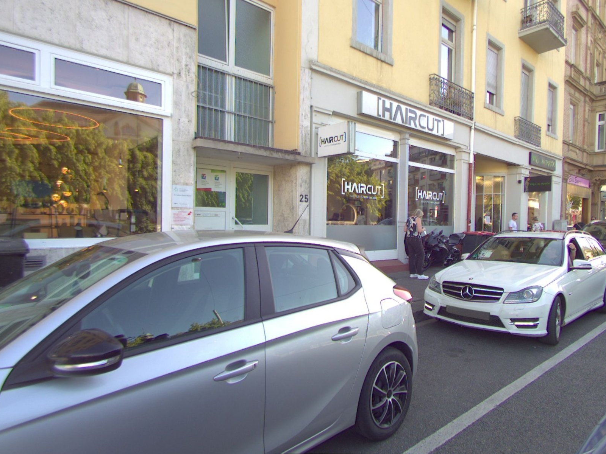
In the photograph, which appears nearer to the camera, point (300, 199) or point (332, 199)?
point (300, 199)

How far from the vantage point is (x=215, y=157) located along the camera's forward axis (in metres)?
7.48

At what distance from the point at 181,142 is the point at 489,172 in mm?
13020

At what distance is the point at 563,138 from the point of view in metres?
17.3

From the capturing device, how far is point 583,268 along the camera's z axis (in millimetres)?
5467

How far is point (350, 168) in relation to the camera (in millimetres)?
15868

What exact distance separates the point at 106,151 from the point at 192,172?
5.00 m

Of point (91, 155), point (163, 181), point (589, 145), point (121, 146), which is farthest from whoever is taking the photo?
point (589, 145)

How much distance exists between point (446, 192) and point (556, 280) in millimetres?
6990

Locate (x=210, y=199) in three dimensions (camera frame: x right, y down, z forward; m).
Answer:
(-2.70, -0.79, 11.07)

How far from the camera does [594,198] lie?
2041 centimetres

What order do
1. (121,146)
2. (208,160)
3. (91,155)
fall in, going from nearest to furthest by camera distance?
(208,160) < (121,146) < (91,155)

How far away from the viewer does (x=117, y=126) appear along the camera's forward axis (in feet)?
29.8

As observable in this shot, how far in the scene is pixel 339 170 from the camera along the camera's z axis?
1544 cm

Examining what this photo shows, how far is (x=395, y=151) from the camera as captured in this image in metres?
10.1

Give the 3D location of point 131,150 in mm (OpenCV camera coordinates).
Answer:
(-3625, -1562, 8117)

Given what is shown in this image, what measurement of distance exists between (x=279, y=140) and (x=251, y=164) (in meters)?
0.79

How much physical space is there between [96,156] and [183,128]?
244 inches

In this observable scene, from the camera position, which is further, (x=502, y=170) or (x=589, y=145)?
(x=589, y=145)

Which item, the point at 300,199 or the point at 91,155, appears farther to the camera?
the point at 91,155

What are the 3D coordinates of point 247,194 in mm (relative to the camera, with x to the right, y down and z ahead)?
(-1356, -770, 9309)

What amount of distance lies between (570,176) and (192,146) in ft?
62.0

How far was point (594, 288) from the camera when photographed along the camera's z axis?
565cm
